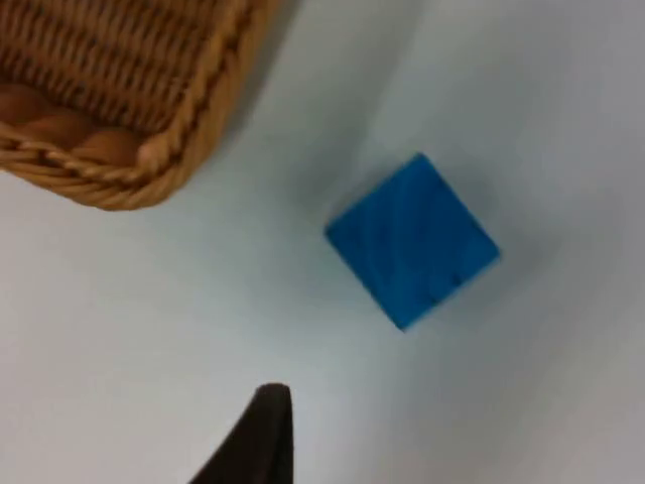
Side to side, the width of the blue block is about 5cm.
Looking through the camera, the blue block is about 23cm away.
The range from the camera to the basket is 27cm.
